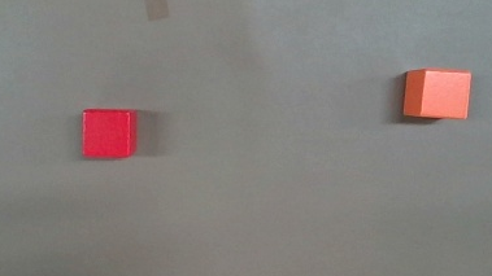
Suppose wrapping paper unrolled sideways across the frame reached the red block seen at <108, 127> first and the orange cube seen at <436, 93> second. Which edge, right or left, did it start at? left
Which way, rightward or leftward in the camera's view, must the orange cube seen at <436, 93> be slid to knock into the red block seen at <108, 127>? leftward
